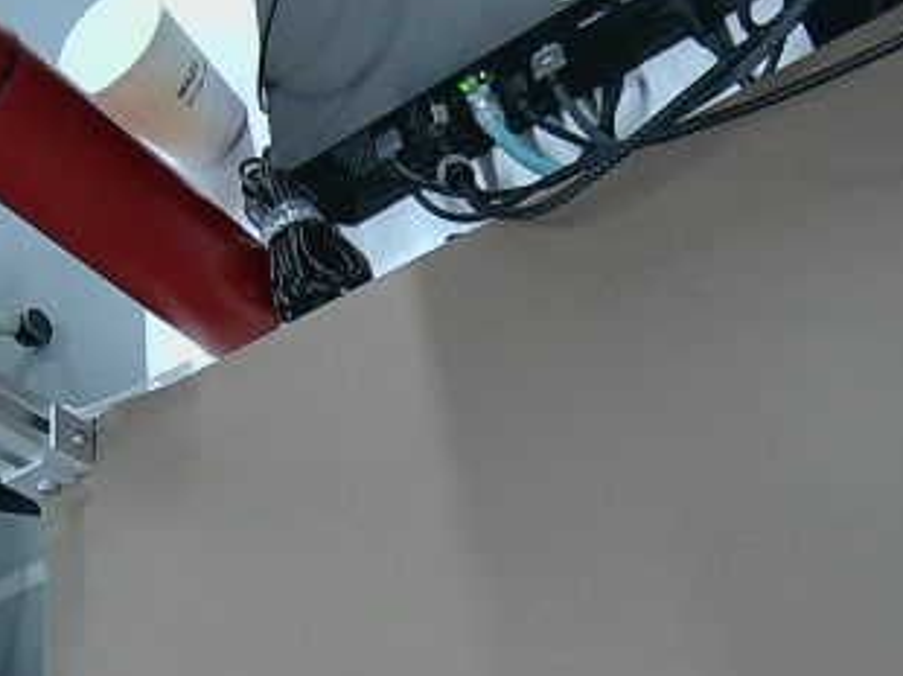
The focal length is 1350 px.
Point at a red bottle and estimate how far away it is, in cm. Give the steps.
Location: (68, 164)
Edges: (36, 225), (119, 127)
Size in pixels = sqrt((119 - 36)^2 + (225 - 127)^2) = 128 px
Actual size: about 6.0 cm
Distance = focal length * actual size / size in pixels = 1350 * 6.0 / 128 = 63.3 cm
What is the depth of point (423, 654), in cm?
50.6
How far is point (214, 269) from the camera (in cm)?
69.2
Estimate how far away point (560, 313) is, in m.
0.539
